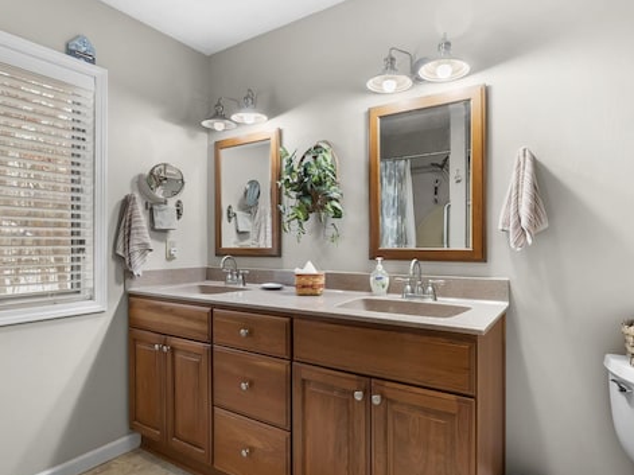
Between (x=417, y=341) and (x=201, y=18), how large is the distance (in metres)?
2.25

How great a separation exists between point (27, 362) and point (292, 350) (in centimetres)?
133

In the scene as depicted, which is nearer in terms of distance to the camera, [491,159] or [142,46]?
[491,159]

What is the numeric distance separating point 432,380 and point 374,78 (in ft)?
4.50

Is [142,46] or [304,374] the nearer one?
[304,374]

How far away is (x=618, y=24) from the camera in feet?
4.83

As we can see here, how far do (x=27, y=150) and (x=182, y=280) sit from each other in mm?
1116

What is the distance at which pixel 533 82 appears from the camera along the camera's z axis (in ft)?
5.39

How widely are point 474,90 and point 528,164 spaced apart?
44 cm

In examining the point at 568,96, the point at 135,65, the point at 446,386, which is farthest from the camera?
the point at 135,65

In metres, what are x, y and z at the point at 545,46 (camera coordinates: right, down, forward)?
(0.97, -0.81, 1.62)

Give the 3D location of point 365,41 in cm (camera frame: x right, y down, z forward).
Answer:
(26, -106, 211)

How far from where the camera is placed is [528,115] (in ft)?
5.44

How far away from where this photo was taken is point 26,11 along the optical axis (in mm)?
1961

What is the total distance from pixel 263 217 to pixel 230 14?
4.03 feet

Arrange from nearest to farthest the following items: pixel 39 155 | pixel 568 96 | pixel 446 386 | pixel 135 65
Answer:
pixel 446 386, pixel 568 96, pixel 39 155, pixel 135 65

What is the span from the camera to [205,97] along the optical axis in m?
2.85

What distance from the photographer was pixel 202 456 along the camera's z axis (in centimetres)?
196

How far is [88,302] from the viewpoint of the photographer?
86.6 inches

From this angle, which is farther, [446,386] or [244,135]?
[244,135]

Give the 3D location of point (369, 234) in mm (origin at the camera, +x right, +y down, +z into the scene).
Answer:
(282, -15, 2087)

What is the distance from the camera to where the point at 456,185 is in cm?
183

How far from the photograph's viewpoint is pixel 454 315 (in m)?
1.57
